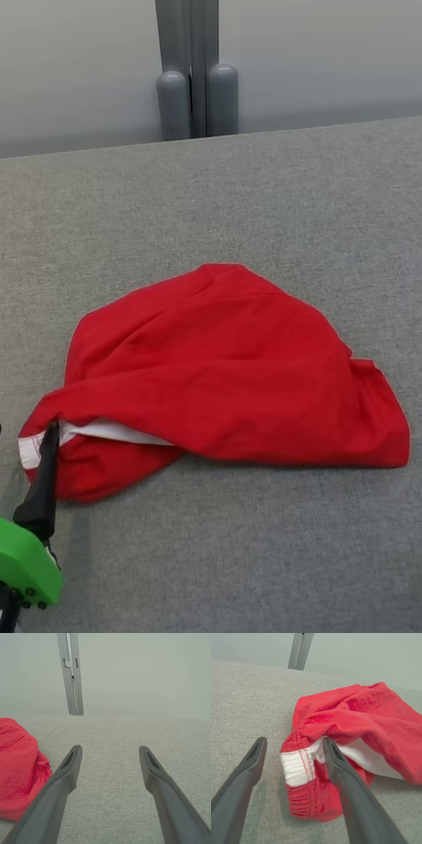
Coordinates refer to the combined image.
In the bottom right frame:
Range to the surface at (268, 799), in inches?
5.1 inches
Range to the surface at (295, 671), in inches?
13.7 inches
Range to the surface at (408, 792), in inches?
7.8 inches
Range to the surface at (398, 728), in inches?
6.9 inches
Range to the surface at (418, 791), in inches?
8.1 inches
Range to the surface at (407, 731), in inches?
7.1 inches
